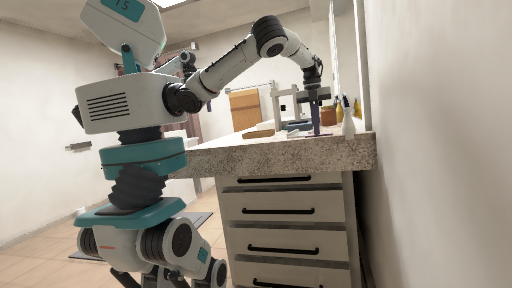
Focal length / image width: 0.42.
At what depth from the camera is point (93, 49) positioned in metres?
3.506

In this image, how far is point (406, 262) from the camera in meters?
0.584

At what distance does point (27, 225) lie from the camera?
2569 mm

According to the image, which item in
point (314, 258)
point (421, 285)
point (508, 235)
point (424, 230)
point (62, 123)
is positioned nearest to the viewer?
point (508, 235)

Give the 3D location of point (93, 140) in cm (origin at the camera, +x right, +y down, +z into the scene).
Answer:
(-246.5, -5.3, 337.7)

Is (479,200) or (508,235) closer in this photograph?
(508,235)

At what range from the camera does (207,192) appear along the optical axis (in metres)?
3.278

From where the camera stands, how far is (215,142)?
1.413 meters

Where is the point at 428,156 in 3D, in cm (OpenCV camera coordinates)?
(30.5, 2.2, 39.4)

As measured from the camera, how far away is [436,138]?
358 mm

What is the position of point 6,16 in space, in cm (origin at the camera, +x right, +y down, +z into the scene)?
(-276.7, -141.4, 247.0)

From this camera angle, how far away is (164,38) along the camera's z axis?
819 millimetres

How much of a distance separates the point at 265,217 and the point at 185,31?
342.0 cm

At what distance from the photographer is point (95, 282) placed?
1.619m

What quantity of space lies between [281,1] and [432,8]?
3182 millimetres

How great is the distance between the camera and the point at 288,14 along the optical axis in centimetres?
336.5

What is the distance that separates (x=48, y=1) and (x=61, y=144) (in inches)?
66.27

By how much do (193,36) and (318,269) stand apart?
3.890m

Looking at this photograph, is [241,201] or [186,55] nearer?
[186,55]

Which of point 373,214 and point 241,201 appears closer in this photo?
point 373,214

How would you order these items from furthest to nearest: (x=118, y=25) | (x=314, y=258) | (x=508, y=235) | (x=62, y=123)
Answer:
(x=62, y=123)
(x=314, y=258)
(x=118, y=25)
(x=508, y=235)

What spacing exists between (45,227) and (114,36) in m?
3.144

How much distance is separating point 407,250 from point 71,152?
152.07 inches
